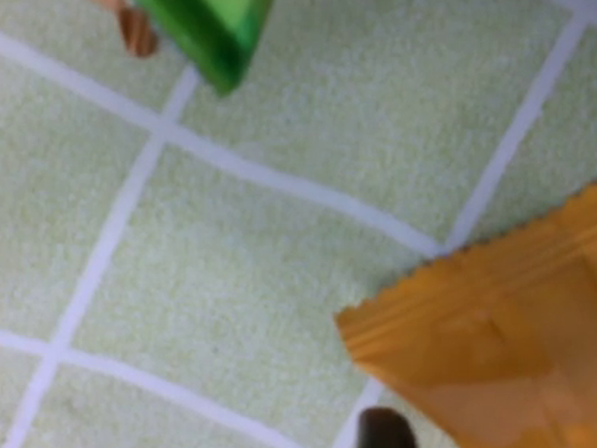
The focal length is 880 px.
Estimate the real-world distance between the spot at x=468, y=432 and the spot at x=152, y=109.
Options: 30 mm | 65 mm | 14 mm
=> 65 mm
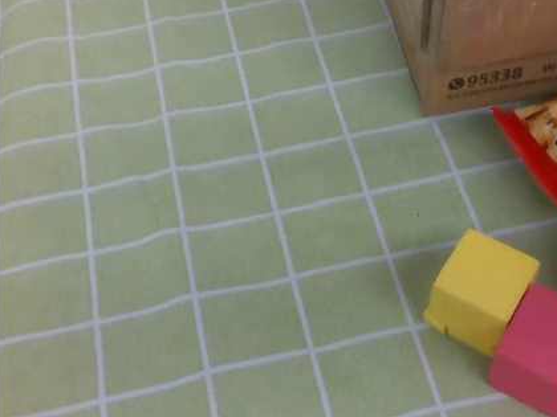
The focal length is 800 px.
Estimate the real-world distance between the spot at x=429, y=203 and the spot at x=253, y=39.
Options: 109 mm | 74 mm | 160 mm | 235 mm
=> 160 mm
